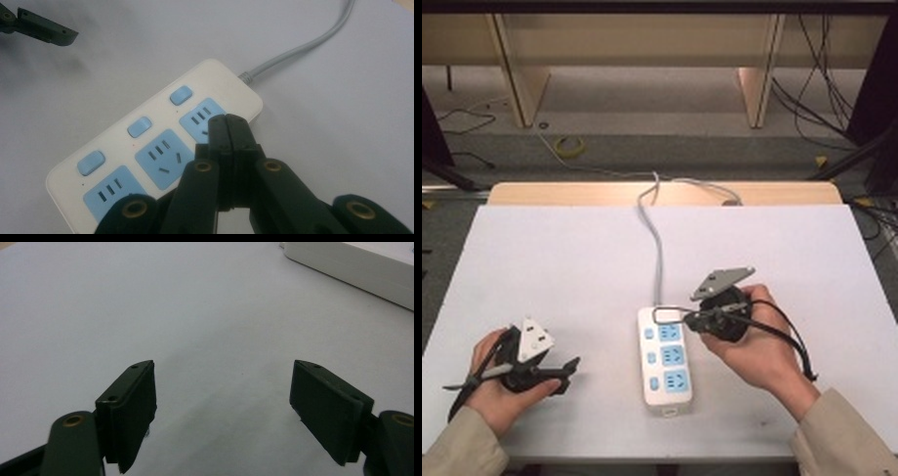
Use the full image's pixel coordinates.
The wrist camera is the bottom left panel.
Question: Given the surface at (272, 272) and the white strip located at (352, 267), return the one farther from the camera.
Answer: The surface at (272, 272).

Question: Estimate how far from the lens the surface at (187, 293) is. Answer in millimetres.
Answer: 186mm from the camera.

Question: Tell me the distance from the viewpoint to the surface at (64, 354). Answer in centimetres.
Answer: Approximately 17.2cm.

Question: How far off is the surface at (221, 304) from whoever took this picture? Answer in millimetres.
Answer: Somewhere near 172mm.

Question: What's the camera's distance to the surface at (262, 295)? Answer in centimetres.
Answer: Estimated at 17.0cm.

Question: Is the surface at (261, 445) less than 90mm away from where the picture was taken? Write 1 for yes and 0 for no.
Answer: 0

